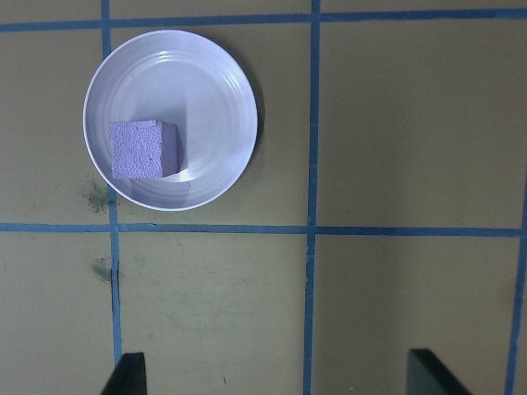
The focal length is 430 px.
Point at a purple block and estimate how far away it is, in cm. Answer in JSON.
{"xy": [144, 150], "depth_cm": 44.5}
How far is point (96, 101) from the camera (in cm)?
49.1
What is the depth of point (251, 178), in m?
0.51
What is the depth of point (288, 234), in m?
0.51
